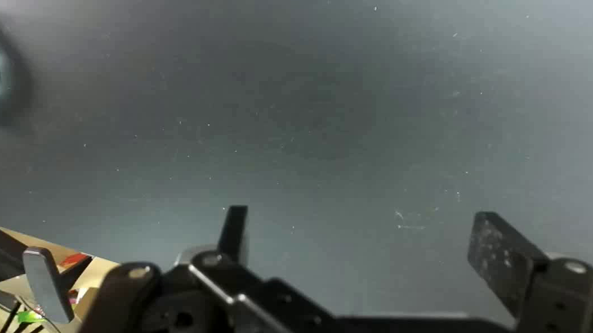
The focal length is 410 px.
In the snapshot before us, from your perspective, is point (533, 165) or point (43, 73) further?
point (43, 73)

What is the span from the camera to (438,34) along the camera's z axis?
0.496 meters

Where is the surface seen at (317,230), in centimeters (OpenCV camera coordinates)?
(3.5, 10.5, 67.1)

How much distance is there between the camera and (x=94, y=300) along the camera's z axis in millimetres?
93

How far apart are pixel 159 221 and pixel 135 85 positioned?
0.251 meters

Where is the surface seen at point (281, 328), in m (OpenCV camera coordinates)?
(-0.003, 0.033, 0.082)

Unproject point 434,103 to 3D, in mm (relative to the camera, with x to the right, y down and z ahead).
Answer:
(175, -80, 535)

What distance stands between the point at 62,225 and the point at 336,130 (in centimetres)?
57.4

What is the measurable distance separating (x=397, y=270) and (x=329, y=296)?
137 millimetres

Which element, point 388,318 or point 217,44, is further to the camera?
point 217,44

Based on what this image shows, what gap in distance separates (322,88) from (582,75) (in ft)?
0.985

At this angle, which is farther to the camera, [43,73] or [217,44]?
[43,73]

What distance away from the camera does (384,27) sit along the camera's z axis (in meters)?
0.504

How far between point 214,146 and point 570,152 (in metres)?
0.481

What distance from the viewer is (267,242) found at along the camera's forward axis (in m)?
0.705

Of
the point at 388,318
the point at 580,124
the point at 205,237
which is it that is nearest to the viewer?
the point at 388,318

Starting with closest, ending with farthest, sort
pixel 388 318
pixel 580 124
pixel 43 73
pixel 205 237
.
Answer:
pixel 388 318 < pixel 580 124 < pixel 43 73 < pixel 205 237

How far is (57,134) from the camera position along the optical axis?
2.225 feet

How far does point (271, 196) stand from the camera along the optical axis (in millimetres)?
657

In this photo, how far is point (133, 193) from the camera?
71.2 cm

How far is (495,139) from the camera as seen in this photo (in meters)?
0.542

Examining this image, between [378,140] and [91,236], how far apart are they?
1.891 ft

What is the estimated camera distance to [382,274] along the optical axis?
0.689 m
